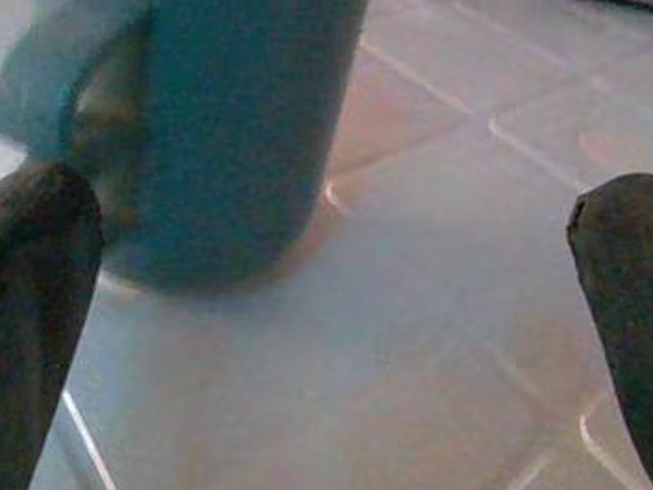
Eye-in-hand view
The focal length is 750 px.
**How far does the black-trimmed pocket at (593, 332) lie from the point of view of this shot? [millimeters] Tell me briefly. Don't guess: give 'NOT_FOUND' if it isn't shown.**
NOT_FOUND

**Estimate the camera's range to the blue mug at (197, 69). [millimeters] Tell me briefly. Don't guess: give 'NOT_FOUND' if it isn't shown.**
I'd say 146 mm.

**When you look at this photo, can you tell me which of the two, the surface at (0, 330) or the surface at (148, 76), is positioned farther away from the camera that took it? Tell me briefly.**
The surface at (148, 76), by depth.

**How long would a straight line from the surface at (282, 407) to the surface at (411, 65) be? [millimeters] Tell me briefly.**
My estimate is 218 mm.

